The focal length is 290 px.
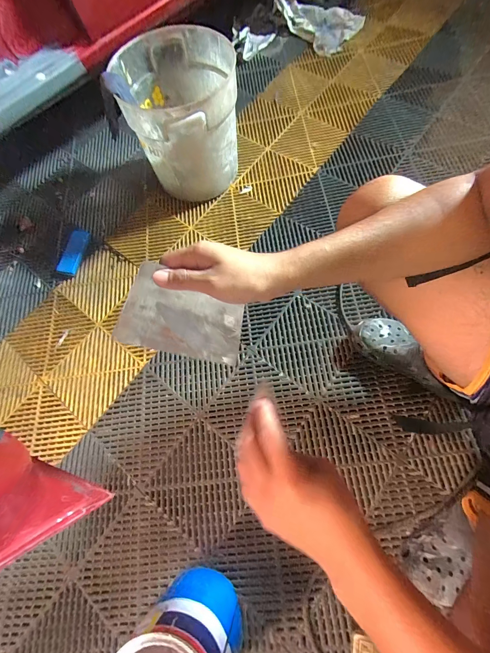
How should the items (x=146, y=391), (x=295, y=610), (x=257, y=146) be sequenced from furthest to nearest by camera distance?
(x=257, y=146), (x=146, y=391), (x=295, y=610)

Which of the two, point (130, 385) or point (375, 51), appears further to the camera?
point (375, 51)

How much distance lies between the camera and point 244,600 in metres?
0.537

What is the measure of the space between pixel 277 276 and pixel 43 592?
2.538 ft

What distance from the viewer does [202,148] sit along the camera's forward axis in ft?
2.346

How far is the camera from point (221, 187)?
0.857 metres

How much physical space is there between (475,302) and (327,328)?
0.374 meters

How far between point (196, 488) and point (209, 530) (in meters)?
0.082

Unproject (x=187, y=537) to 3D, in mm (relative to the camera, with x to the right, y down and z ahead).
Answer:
(-117, 430, 582)

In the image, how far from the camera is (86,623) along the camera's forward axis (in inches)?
21.47

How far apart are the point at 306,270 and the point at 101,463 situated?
644 mm

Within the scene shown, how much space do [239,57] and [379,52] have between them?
0.481 meters

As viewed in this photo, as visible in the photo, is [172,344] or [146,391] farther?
[146,391]

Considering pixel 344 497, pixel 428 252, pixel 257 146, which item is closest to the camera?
pixel 344 497

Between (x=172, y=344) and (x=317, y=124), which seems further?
(x=317, y=124)

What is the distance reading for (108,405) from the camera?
698 mm

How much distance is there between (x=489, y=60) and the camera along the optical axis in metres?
0.908

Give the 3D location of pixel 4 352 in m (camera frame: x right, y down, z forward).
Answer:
(-0.639, 0.069, 0.757)

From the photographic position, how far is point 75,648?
0.531m

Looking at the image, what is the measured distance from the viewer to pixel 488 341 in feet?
1.195

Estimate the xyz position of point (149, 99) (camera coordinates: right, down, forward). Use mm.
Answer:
(-257, -608, 764)

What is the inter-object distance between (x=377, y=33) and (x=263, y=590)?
164.8cm

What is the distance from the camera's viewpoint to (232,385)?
68.7 cm
